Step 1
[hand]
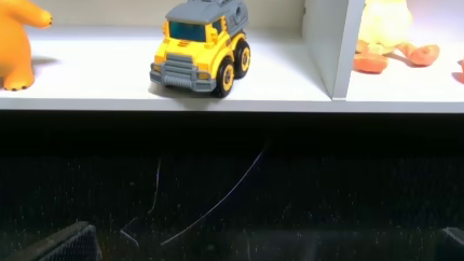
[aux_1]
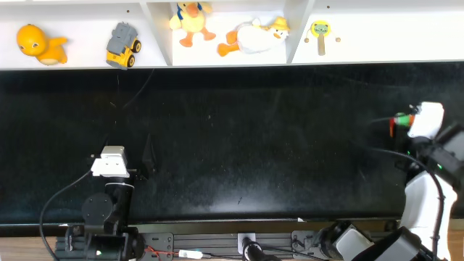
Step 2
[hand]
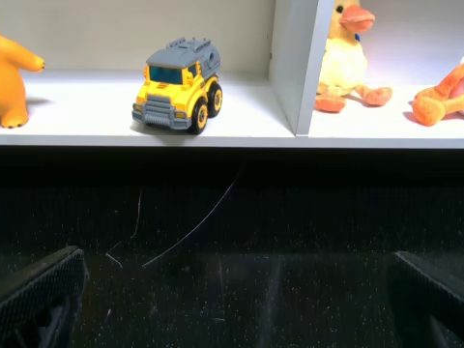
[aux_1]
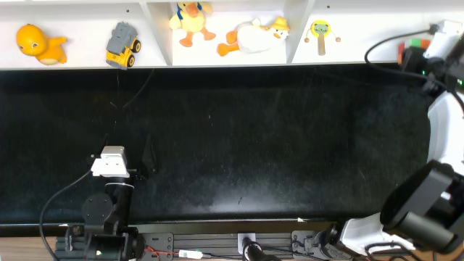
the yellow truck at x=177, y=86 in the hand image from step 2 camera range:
10.4 inches
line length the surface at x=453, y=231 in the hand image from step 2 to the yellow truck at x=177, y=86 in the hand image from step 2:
12.5 inches
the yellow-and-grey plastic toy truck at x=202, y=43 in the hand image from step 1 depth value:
10.6 inches
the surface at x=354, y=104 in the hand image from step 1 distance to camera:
11.5 inches
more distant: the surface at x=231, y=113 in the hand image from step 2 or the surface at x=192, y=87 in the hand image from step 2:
the surface at x=231, y=113 in the hand image from step 2
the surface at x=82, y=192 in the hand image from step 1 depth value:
13.2 inches
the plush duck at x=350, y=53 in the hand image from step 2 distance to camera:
13.7 inches
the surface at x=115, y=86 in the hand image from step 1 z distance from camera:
12.2 inches
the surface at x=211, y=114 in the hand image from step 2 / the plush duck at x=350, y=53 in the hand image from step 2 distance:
6.6 inches
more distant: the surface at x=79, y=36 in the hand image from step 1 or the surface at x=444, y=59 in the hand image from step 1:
the surface at x=79, y=36 in the hand image from step 1
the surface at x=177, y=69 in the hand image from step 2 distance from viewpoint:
10.1 inches
